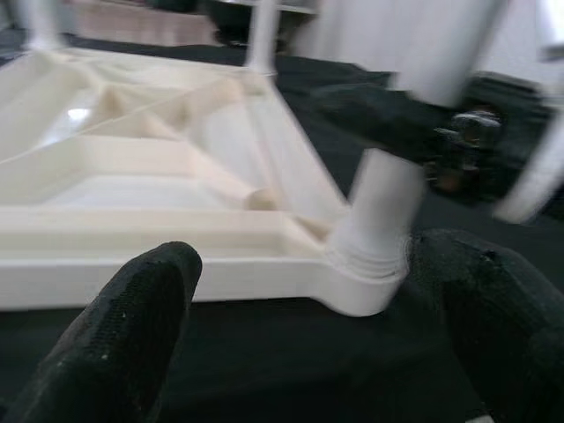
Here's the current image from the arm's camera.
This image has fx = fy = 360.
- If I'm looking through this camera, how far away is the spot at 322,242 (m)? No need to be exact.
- 0.28 meters
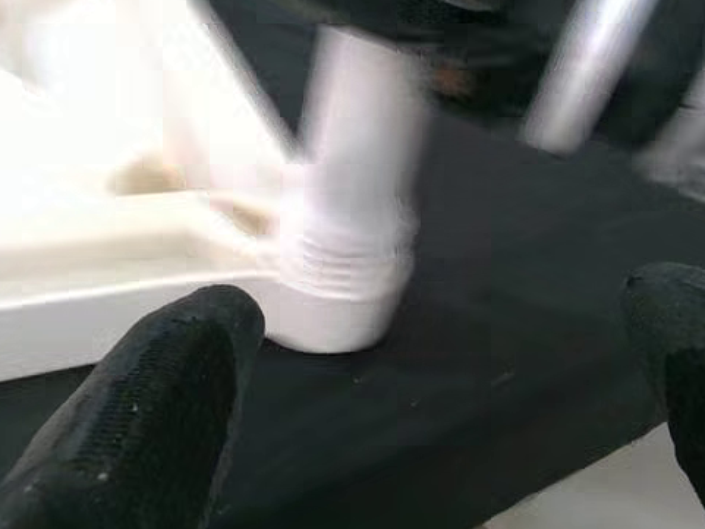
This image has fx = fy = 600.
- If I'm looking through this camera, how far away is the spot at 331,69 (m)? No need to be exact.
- 0.20 meters
